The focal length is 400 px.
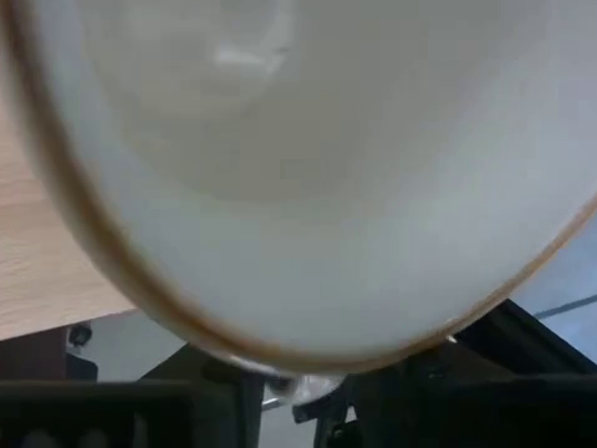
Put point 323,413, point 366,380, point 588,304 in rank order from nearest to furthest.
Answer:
1. point 366,380
2. point 323,413
3. point 588,304

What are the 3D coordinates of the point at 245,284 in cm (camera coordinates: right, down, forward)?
(-0.9, 1.1, 7.0)

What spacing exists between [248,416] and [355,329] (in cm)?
2.4

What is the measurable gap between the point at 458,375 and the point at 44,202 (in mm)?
149

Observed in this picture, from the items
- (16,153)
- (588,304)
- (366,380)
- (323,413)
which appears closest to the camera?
(366,380)

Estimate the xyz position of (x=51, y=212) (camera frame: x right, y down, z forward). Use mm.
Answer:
(-96, -5, 147)

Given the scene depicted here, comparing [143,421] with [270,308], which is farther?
[270,308]

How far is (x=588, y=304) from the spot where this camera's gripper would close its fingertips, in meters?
2.88

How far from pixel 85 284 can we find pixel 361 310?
141 millimetres

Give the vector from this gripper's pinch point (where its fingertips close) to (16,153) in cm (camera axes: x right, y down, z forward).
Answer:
(-9.9, -4.4, 2.2)

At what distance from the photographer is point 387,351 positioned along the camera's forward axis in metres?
0.07

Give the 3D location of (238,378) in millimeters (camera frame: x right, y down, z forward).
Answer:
(-9, 23, 60)

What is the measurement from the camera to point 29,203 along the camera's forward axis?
0.466ft

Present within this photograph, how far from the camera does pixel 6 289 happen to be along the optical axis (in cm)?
15.4

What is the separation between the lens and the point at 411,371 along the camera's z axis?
64mm

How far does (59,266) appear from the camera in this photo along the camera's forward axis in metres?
0.16

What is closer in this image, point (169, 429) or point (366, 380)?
point (169, 429)

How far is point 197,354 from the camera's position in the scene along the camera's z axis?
65mm

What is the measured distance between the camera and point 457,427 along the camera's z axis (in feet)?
0.17

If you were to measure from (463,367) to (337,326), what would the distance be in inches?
0.80

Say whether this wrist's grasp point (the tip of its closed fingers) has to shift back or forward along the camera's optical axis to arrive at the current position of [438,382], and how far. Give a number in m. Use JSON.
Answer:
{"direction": "back", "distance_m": 0.051}

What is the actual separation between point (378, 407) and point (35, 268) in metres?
0.15

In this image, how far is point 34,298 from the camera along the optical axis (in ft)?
0.53

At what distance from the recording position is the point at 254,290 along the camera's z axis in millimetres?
70

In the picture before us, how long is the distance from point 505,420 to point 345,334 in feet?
0.10

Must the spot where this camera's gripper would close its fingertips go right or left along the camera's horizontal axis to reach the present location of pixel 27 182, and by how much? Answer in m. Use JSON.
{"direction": "left", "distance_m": 0.099}

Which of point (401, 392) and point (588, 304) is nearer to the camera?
point (401, 392)
